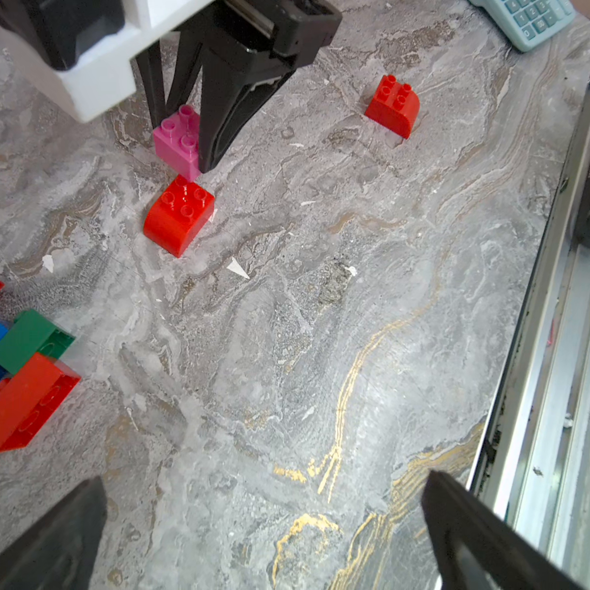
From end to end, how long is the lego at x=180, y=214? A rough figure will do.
49 millimetres

